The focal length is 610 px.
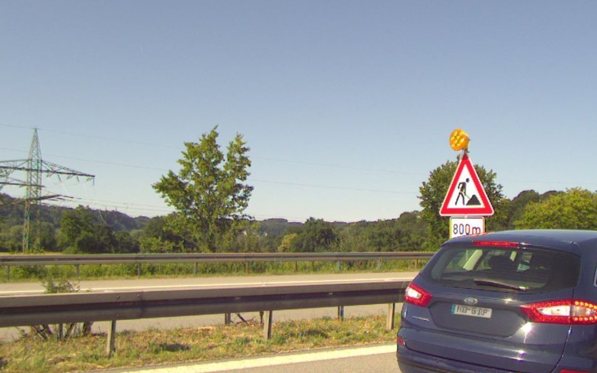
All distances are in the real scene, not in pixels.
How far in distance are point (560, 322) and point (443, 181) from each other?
6.31m

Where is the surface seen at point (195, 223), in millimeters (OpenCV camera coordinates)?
(-4711, 1655, 27602)

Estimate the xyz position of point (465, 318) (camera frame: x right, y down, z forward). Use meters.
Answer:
(1.29, 0.98, 4.67)

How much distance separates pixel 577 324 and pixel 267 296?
391 centimetres

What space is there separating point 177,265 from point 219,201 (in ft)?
17.7

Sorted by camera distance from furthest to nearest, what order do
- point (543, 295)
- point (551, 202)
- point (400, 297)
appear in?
1. point (551, 202)
2. point (400, 297)
3. point (543, 295)

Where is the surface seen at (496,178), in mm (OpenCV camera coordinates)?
(13552, -504, 41995)

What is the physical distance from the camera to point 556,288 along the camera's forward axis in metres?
4.23

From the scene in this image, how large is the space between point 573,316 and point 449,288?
90 cm

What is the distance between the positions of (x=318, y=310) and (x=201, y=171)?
58.9ft

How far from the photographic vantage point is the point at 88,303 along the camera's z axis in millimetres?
6246

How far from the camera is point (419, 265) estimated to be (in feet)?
15.7

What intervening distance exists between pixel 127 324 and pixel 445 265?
18.3 ft

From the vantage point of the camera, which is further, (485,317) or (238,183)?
(238,183)

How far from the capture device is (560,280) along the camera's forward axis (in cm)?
423

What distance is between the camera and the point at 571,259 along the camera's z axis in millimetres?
4475

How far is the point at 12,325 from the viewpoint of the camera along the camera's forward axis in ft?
23.6

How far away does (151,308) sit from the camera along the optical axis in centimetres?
659

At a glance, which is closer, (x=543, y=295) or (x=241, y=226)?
(x=543, y=295)

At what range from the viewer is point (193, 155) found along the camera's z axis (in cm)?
2966

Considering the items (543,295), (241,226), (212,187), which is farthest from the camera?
(212,187)

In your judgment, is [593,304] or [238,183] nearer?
[593,304]

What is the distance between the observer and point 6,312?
5750 millimetres
